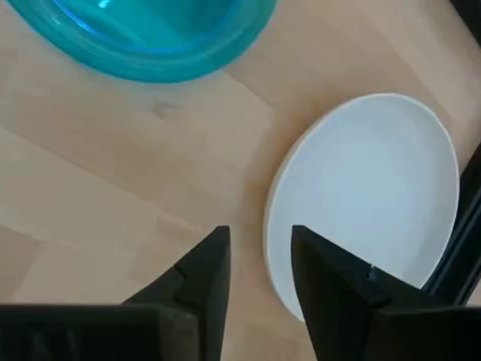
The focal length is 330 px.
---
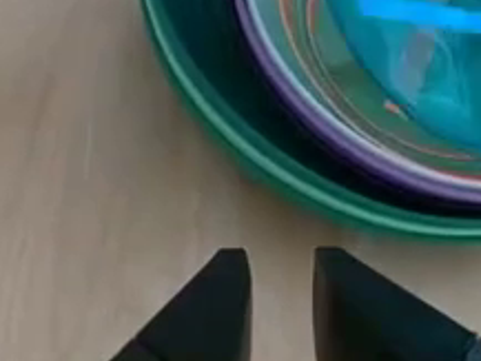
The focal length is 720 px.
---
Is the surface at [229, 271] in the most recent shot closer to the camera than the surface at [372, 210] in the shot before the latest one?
yes
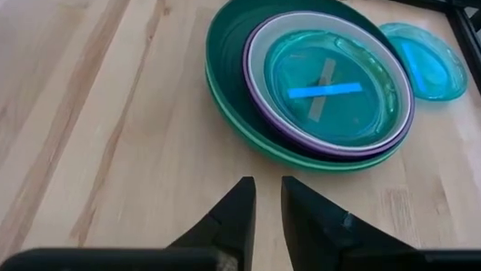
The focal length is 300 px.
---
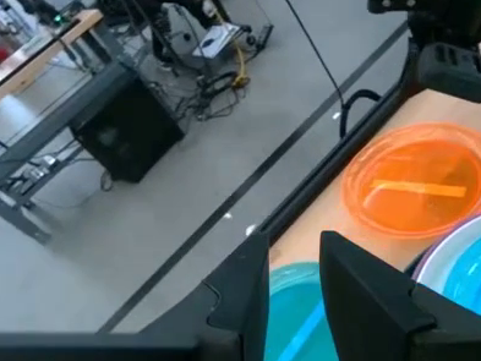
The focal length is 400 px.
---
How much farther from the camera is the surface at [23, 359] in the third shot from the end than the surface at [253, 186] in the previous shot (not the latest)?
17.3 centimeters
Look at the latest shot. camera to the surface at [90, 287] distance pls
210.9 centimeters
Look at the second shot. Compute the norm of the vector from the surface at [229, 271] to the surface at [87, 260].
20.5 centimeters
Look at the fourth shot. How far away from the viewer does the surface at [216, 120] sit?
262.2 centimeters
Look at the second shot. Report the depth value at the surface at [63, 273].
28.6 centimeters
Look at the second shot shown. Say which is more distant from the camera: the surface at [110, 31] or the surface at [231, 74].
the surface at [110, 31]
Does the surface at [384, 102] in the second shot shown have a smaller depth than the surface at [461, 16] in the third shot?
yes
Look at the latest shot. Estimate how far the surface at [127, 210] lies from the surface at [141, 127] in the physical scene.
51.8 centimeters
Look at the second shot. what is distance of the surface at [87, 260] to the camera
29.1 centimeters
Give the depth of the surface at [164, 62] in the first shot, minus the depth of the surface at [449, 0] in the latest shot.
-12.9 centimeters
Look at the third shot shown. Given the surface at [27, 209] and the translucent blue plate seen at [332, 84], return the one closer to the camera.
the surface at [27, 209]
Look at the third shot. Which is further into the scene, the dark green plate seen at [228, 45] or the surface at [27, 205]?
the dark green plate seen at [228, 45]
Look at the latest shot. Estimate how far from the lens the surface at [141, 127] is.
247.4 centimeters
